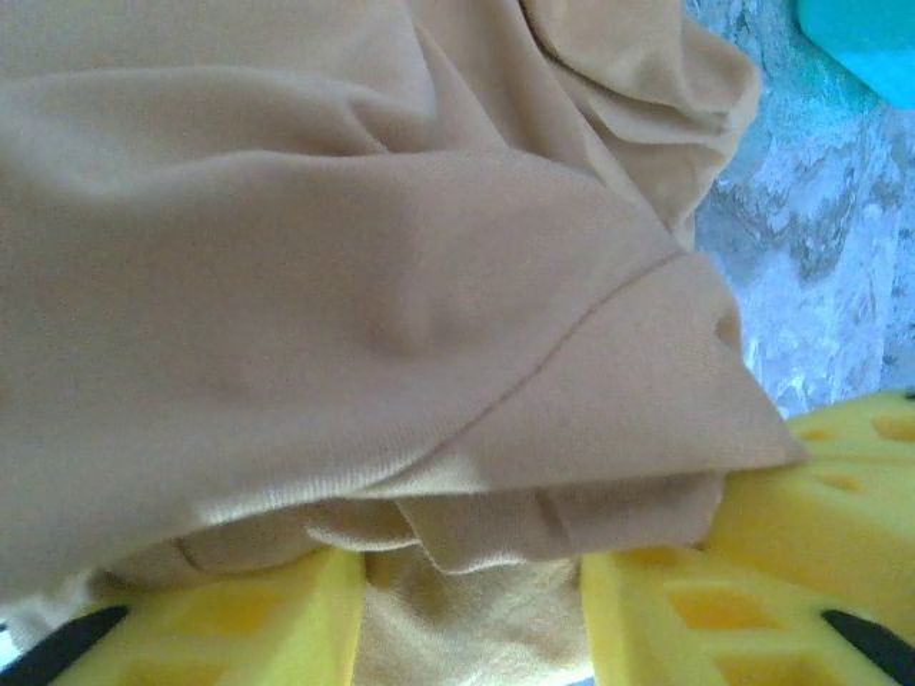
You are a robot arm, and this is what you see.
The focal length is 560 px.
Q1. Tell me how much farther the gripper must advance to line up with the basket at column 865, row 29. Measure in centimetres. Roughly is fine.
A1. 22 cm

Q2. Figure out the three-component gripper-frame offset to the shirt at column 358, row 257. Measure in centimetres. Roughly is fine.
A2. 2 cm left; 5 cm up; 1 cm forward

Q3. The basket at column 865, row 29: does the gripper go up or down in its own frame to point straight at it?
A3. up

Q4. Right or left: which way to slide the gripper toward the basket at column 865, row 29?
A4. right

